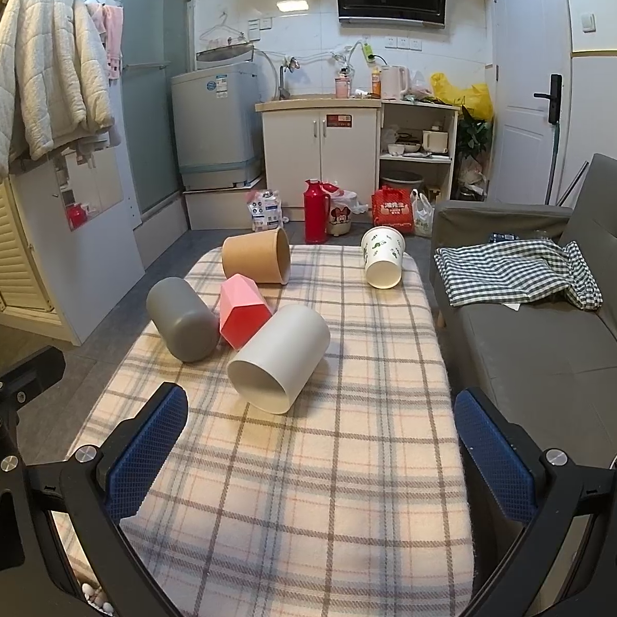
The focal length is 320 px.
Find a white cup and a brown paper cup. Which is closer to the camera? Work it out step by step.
White cup: pixel (279, 365), depth ≈ 27.7 cm
Brown paper cup: pixel (254, 258), depth ≈ 45.1 cm
Compare the depths: 27.7 < 45.1
Answer: white cup
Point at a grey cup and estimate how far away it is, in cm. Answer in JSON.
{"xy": [180, 318], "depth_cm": 33.0}
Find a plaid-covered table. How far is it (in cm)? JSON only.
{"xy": [323, 491], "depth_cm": 23.3}
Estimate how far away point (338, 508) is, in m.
0.220
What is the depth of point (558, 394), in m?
0.513
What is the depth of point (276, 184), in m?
1.969
